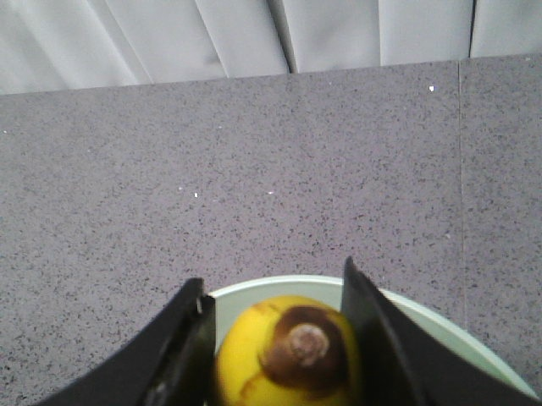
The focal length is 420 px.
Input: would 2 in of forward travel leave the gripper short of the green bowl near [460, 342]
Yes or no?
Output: no
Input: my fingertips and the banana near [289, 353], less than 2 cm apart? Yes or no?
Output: no
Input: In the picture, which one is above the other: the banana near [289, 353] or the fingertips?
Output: In the picture, the fingertips are above the banana near [289, 353].
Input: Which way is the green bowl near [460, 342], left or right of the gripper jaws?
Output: Compared with the jaws, the green bowl near [460, 342] is off to the right.
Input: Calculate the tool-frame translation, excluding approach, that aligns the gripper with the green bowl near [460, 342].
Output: Aligning the claw with the green bowl near [460, 342] in the end effector's frame takes 2.7 in right and 1.4 in down.
